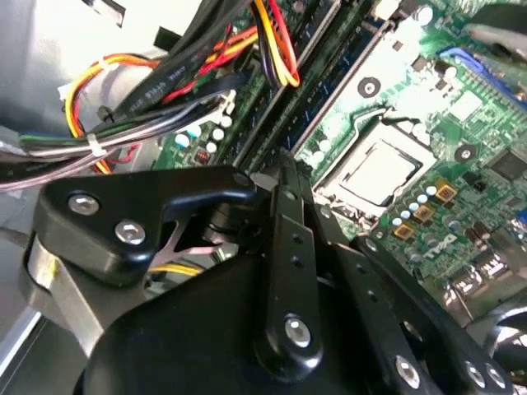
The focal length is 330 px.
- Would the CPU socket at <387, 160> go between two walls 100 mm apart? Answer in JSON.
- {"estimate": true}
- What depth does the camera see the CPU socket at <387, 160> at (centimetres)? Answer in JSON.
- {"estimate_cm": 18.8}
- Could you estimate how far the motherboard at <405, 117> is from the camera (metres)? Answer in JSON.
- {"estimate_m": 0.177}
